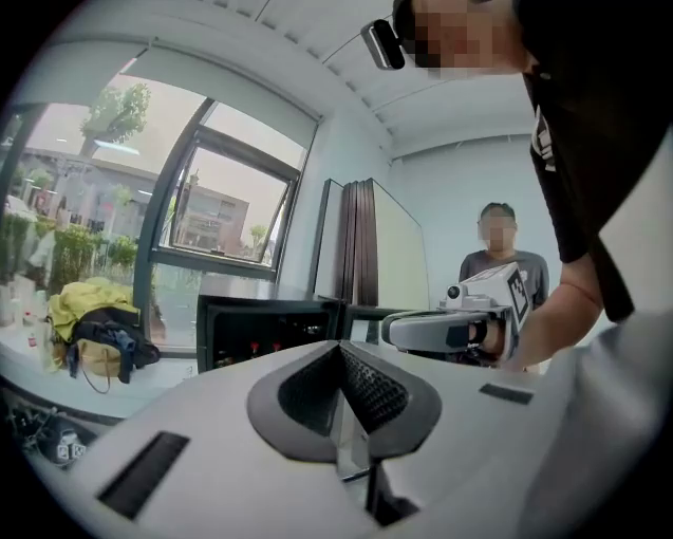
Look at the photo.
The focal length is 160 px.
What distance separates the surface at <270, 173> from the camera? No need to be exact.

112 centimeters.

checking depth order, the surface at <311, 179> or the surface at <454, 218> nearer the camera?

The surface at <311, 179>.

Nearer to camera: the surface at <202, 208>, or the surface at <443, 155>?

The surface at <202, 208>.

